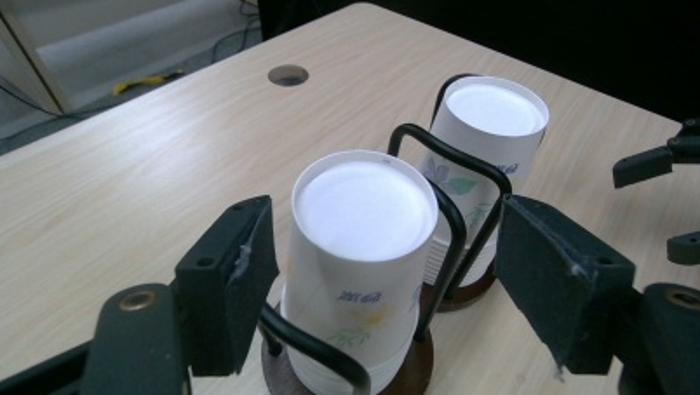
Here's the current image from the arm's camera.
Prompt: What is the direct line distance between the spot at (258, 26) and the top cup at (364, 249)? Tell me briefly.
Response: About 206.4 cm.

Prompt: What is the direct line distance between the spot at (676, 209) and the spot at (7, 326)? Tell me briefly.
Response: About 54.4 cm.

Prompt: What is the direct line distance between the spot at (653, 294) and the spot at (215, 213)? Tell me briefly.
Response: About 30.0 cm.

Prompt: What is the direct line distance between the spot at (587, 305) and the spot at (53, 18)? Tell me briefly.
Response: About 164.1 cm.

